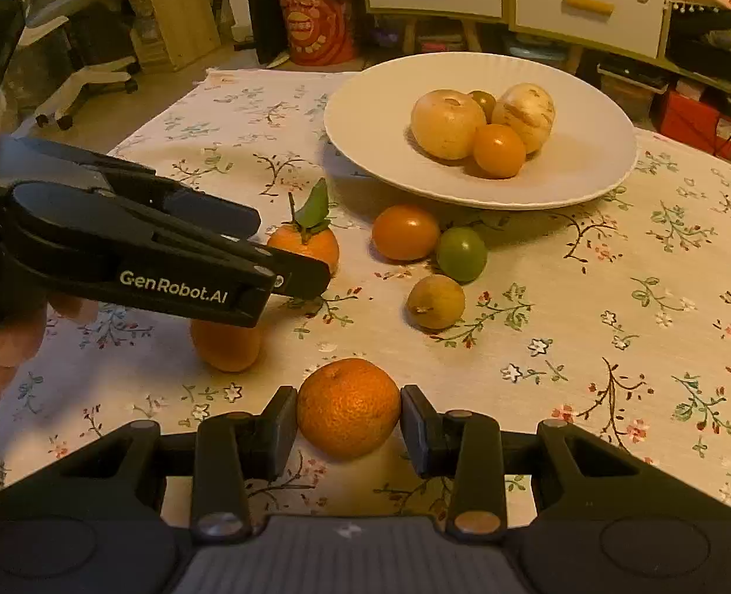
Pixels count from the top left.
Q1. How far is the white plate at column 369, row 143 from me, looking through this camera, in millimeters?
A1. 266

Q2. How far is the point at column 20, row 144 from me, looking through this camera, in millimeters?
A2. 127

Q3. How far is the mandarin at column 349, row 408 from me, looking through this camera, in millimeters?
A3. 132

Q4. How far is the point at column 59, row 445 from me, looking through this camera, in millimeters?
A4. 175

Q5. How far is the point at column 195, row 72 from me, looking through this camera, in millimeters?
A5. 1433

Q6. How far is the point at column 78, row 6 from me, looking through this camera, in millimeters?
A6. 1102

